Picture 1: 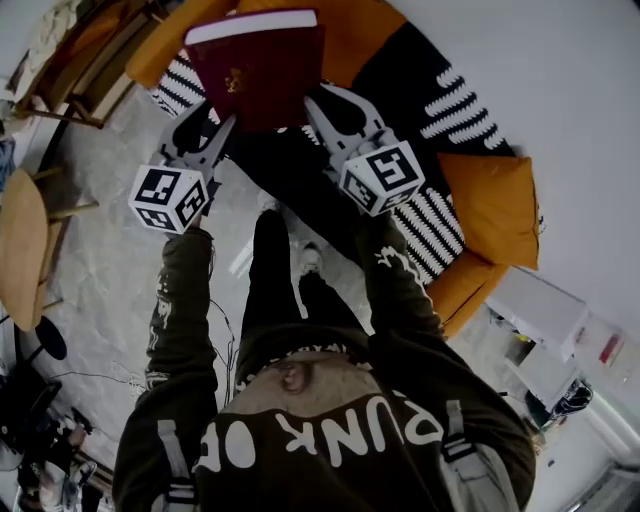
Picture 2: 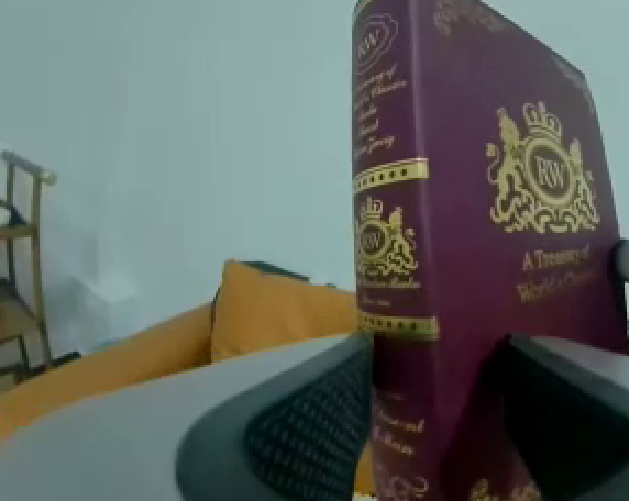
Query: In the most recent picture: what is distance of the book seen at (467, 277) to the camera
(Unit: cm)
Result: Around 9.0 cm.
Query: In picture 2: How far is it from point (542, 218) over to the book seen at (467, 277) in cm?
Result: About 3.9 cm.
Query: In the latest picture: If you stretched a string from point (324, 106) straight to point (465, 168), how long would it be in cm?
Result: Just about 71.8 cm.
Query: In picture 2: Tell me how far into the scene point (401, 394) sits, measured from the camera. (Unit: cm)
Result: 9.4 cm from the camera.
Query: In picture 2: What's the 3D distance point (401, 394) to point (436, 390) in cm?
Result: ~1.1 cm
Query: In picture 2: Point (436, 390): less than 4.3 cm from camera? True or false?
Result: False.
